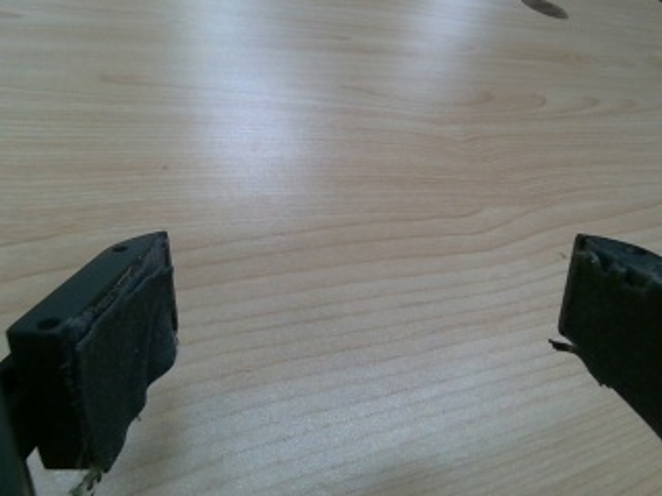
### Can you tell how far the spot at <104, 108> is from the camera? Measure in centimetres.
Approximately 17.7 centimetres

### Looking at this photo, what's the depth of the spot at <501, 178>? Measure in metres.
Approximately 0.213 metres

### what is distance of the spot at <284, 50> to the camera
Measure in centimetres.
Approximately 24.7 centimetres

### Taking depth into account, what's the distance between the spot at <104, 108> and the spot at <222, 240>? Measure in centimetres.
Approximately 8.3 centimetres

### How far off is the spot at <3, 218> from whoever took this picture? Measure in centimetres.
Approximately 13.1 centimetres

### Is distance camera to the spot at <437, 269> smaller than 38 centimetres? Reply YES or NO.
YES

